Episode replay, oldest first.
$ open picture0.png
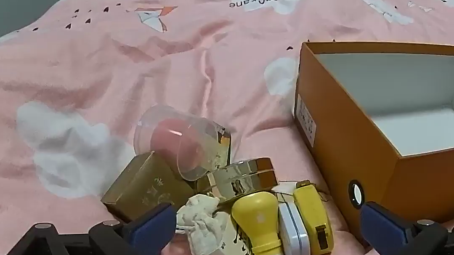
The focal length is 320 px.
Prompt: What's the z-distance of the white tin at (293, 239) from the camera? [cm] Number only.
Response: 22.2

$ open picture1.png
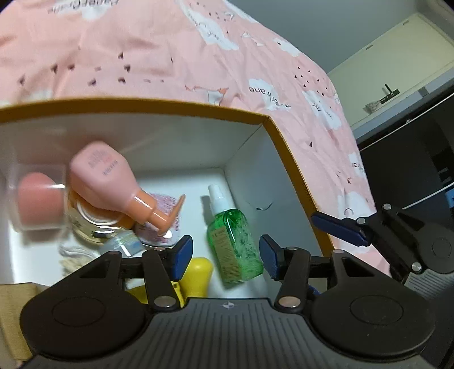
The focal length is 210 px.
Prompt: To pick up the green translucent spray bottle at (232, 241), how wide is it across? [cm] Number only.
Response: 4.9

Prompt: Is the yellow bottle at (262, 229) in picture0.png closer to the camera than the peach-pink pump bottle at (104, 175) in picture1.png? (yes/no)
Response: No.

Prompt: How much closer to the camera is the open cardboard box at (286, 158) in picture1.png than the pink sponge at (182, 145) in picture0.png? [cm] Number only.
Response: 5.2

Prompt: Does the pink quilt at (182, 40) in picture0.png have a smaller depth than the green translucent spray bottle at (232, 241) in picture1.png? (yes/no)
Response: No.

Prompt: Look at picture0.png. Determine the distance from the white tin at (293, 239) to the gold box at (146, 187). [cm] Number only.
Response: 12.4

